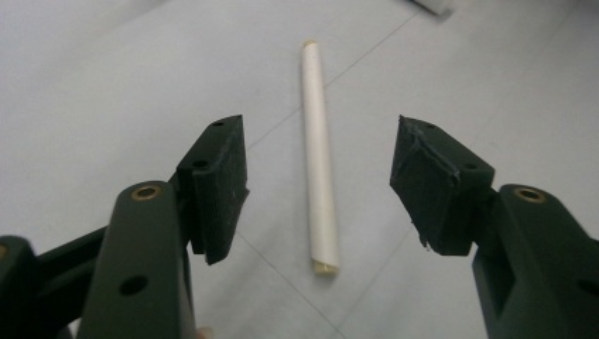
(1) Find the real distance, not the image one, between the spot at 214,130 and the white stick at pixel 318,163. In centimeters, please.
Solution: That's roughly 7.7 cm.
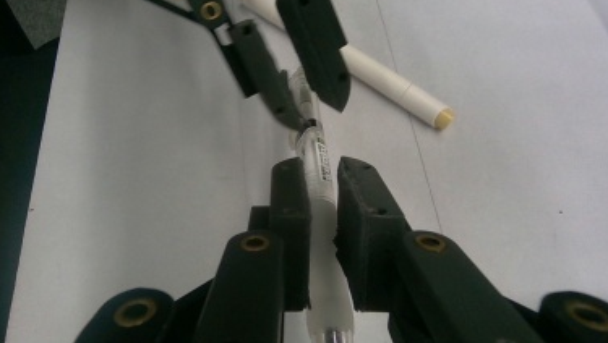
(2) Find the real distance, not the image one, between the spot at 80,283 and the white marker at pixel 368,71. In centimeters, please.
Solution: That's roughly 18.0 cm.
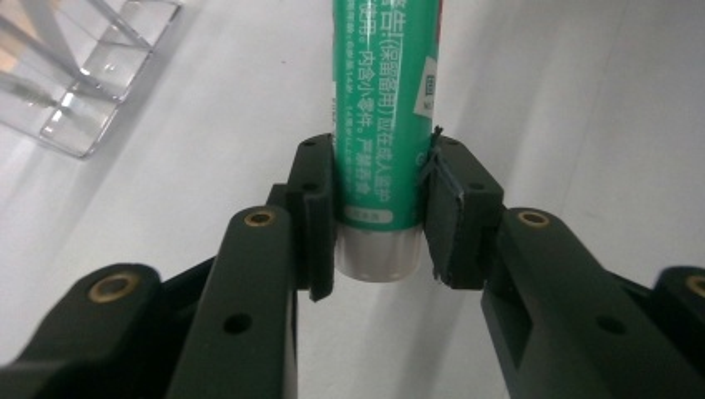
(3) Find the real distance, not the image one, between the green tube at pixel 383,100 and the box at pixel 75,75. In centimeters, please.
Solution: That's roughly 21.0 cm.
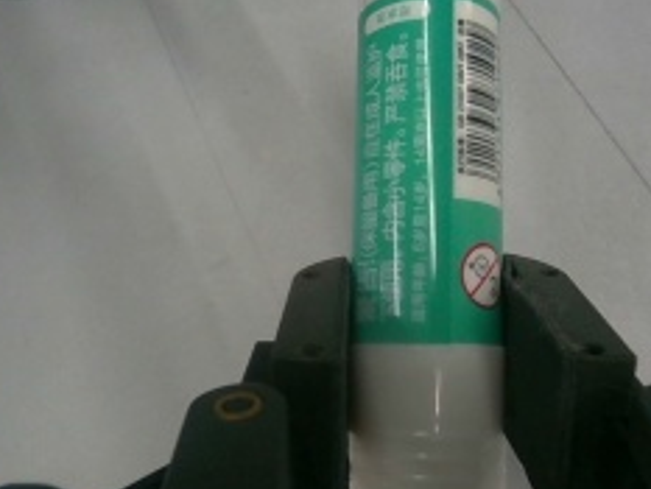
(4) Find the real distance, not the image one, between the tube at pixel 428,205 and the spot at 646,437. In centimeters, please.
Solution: That's roughly 3.7 cm.
